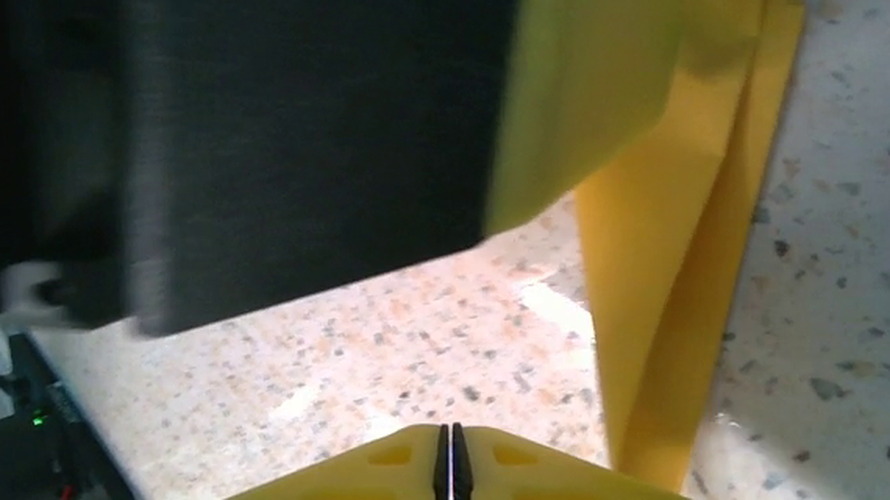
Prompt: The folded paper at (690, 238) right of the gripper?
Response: yes

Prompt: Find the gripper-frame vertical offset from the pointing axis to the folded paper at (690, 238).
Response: 2.9 cm up

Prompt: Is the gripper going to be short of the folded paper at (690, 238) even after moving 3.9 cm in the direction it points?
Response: no

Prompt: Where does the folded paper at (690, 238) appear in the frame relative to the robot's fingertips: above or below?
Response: above

